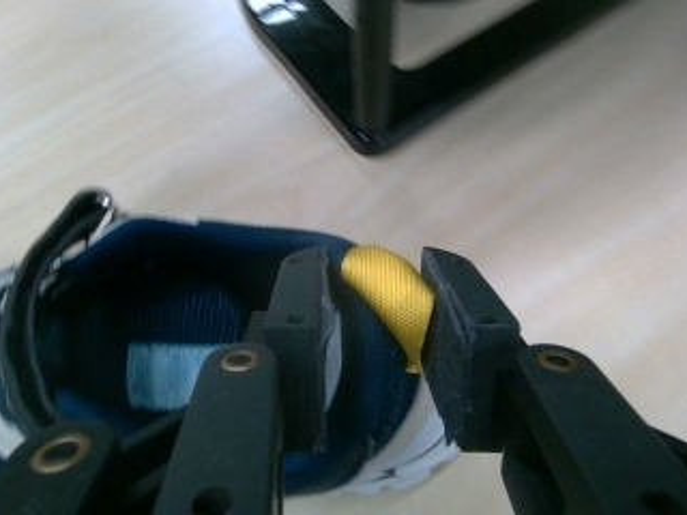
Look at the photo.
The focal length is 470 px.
How much farther pixel <164, 142> is than pixel <610, 350> from the camera: 2in.
As for pixel <381, 119> and pixel <447, 31>, the farther away is pixel <447, 31>.
As the crow flies, pixel <41, 155> to pixel <533, 183> is 10in.
Pixel <41, 155> has a depth from the camera of 9in.
Measured point to point, pixel <114, 194> and pixel <610, 350> are 9in apart.
The distance of pixel <164, 142> from pixel <447, 31> is about 6in.
